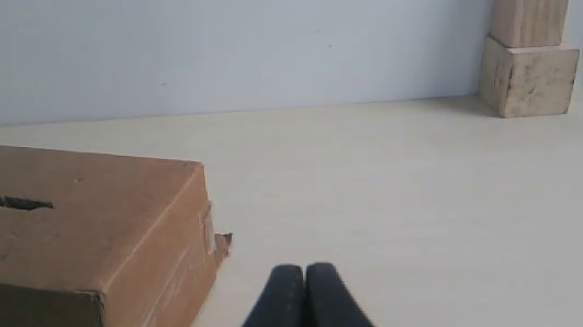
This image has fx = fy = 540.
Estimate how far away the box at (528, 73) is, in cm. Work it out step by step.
Actual size ≈ 7.9 cm
Endpoints: (523, 116), (532, 48)
Apparent size = √((532 − 523)² + (116 − 48)²) = 69 px
Depth = focal length × actual size ÷ apparent size = 540 × 7.9 ÷ 69 = 61.8 cm
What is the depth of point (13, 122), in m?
0.664
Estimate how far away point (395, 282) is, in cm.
39.9
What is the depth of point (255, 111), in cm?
67.5
